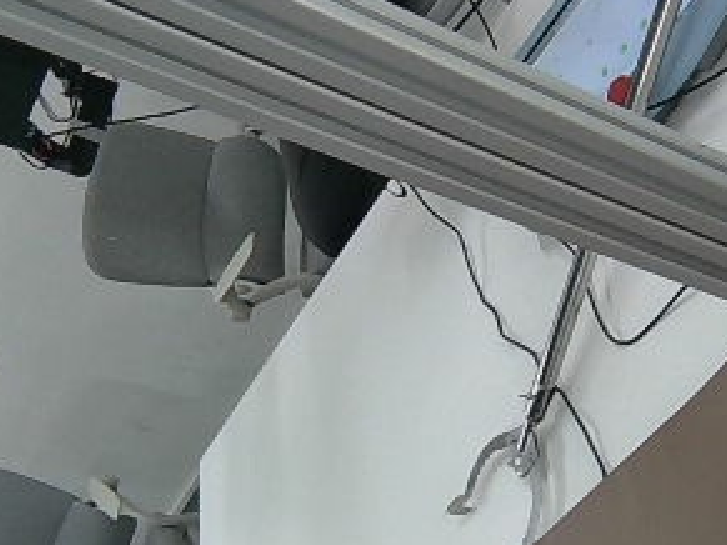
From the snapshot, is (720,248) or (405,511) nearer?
(720,248)

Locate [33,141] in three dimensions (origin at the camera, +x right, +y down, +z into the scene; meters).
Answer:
(-0.334, -0.132, 1.229)

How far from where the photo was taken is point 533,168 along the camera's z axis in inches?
19.96

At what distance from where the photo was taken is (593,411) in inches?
37.14

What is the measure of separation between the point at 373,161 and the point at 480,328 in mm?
674

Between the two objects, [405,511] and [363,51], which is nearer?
[363,51]

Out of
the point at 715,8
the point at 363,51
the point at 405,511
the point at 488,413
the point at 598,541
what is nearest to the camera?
the point at 363,51

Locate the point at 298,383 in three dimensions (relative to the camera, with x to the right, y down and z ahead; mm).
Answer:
(-86, 148, 1544)

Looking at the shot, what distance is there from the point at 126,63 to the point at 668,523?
0.418 metres

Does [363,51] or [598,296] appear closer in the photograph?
[363,51]

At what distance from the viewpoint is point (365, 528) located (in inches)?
49.29

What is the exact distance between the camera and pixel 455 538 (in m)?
1.080

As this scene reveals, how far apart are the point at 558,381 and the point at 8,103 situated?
62.9cm

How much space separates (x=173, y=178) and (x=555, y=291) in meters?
1.678

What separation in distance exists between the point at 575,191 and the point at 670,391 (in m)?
0.396

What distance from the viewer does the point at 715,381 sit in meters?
0.665

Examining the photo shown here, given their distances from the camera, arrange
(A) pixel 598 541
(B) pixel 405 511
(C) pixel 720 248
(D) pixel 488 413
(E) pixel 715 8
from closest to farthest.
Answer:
(C) pixel 720 248 < (A) pixel 598 541 < (E) pixel 715 8 < (D) pixel 488 413 < (B) pixel 405 511

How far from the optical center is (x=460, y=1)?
1546 mm

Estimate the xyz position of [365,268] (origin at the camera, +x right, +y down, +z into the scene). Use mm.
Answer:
(4, -4, 1442)

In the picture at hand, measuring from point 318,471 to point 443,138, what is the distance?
97.6cm

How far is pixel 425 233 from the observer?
131.7 cm

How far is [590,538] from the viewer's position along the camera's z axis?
0.734 metres

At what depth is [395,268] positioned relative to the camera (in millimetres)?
1367
